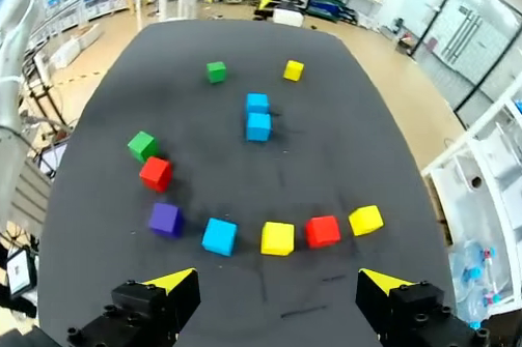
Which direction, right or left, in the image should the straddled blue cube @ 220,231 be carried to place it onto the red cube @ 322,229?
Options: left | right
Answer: right
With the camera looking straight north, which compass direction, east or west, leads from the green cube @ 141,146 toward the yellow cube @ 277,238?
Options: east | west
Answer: east
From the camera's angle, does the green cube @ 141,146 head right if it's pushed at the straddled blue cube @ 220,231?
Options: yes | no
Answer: yes
